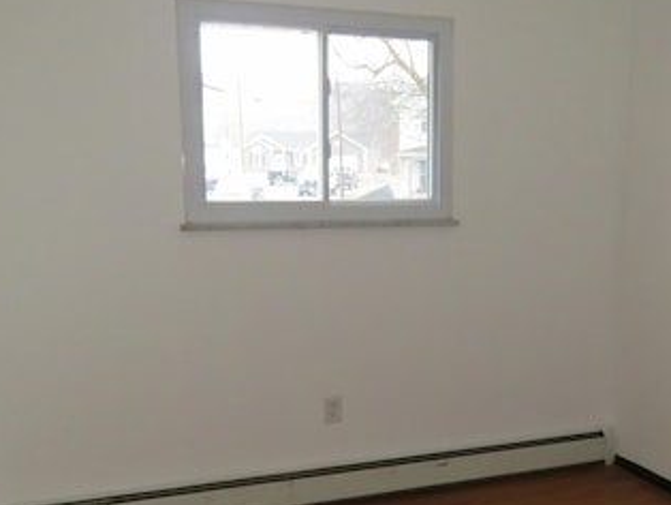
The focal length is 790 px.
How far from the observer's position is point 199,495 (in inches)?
129

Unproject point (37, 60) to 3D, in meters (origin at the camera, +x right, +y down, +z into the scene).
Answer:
(-1.05, -0.67, 3.08)

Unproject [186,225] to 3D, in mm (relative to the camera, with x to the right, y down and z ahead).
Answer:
(-572, -94, 3241)

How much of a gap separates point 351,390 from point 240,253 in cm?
77

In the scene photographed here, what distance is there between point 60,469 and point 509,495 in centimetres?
192

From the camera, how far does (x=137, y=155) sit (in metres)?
3.19

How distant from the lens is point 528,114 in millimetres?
3635

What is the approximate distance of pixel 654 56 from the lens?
141 inches

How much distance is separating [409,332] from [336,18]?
1355mm

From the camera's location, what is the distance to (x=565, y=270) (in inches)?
148

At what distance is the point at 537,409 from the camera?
3773mm

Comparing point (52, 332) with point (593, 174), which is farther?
point (593, 174)

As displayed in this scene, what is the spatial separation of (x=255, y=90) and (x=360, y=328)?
1.07 meters

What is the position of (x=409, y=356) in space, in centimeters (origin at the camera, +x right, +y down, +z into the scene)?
(34, 47, 356)

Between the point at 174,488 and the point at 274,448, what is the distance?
0.44 metres

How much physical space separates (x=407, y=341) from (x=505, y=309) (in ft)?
1.69

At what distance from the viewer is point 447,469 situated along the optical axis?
358 cm

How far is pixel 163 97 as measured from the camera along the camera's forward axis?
320cm

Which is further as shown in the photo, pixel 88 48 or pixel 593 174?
pixel 593 174

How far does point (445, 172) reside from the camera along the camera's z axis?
3.55 meters
